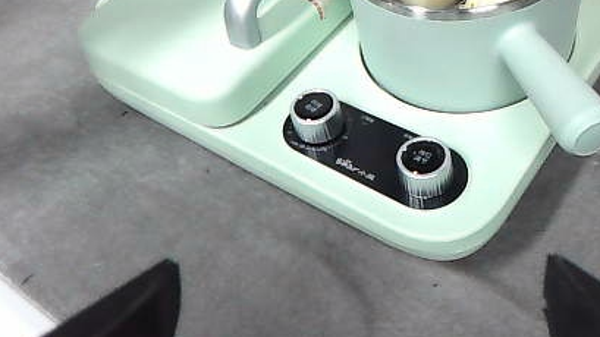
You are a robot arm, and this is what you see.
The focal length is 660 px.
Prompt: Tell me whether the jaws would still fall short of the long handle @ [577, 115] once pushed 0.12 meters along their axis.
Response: Yes.

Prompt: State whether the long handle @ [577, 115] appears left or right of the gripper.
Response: right

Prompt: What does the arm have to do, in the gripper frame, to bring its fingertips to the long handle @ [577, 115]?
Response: Right 0.110 meters; down 0.046 meters; forward 0.210 meters.

